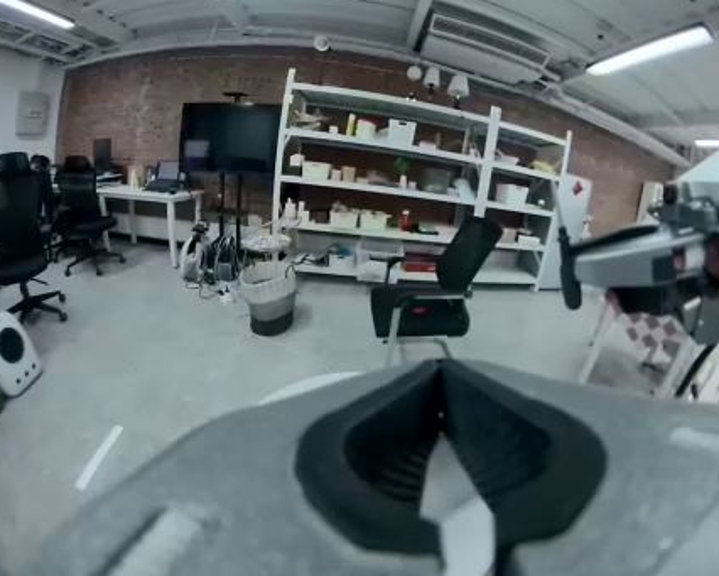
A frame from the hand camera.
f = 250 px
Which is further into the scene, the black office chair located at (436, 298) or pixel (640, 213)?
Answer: Looks like pixel (640, 213).
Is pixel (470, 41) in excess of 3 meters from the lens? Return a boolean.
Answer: False
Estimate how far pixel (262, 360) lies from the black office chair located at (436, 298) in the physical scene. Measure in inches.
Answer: Around 44 inches.
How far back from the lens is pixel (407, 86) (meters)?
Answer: Looks like 2.30 meters.
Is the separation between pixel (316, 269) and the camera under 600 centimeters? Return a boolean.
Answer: True
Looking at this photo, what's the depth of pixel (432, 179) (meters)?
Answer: It's 2.21 meters away.
